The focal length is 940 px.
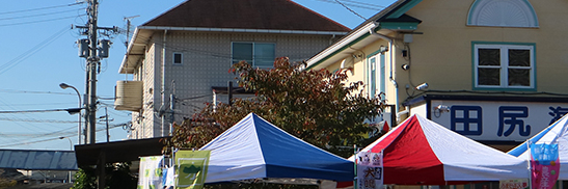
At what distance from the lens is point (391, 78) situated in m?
21.5

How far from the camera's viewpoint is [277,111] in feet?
59.7

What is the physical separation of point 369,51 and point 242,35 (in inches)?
570

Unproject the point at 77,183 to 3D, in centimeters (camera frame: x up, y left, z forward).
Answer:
(-322, 750, 3397)

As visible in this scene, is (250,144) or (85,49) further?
(85,49)

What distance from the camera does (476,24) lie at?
21940mm

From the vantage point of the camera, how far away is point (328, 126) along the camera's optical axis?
18.1 metres

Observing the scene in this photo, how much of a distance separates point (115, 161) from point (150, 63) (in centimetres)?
1707

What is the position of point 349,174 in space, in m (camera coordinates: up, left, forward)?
(-1.12, -0.90, 13.15)

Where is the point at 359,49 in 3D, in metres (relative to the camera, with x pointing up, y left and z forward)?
(1.16, -1.94, 24.27)

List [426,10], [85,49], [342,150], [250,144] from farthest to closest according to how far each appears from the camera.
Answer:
[85,49]
[426,10]
[342,150]
[250,144]

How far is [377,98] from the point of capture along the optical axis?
20432mm

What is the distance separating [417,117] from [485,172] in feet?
5.46

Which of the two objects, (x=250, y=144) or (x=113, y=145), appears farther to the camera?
(x=113, y=145)

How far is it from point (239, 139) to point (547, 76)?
10.9 meters

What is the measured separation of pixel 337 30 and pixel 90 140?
11.2m

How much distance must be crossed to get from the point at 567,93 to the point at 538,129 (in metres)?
2.30

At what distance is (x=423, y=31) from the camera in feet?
70.6

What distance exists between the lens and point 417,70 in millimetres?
21444

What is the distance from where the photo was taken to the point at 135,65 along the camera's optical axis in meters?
45.6

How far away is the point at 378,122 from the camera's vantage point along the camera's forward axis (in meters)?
21.9

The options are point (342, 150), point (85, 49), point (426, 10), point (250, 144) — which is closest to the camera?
point (250, 144)

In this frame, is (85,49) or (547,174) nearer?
(547,174)
